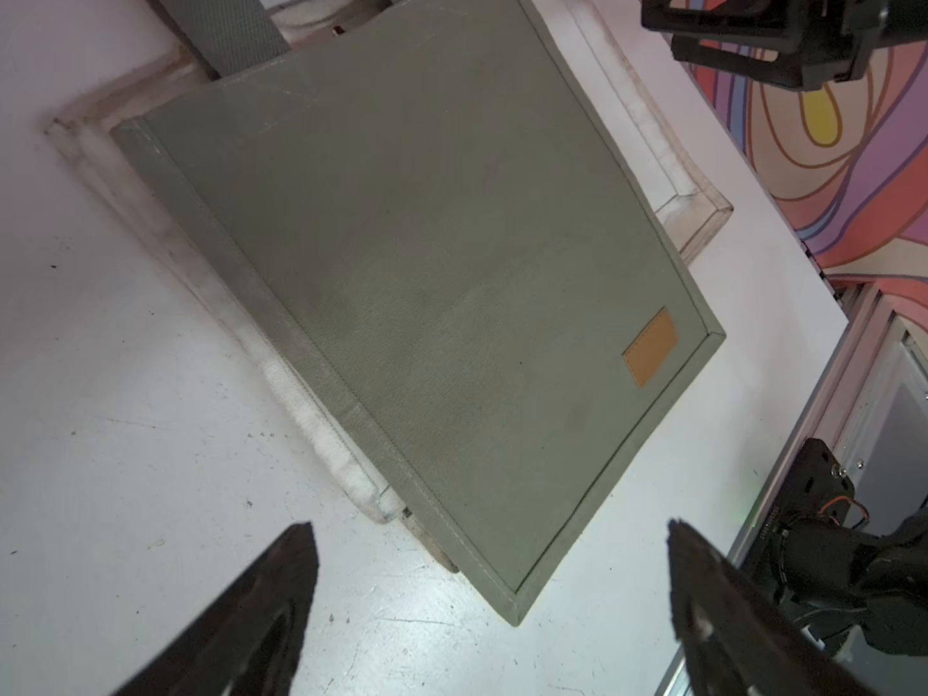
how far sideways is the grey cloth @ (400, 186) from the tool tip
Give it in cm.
4.9 centimeters to the left
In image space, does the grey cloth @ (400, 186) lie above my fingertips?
yes
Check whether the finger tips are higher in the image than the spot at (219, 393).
no
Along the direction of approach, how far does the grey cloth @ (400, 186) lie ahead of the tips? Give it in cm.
around 18.7 centimeters
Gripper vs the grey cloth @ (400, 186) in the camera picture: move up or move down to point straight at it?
up
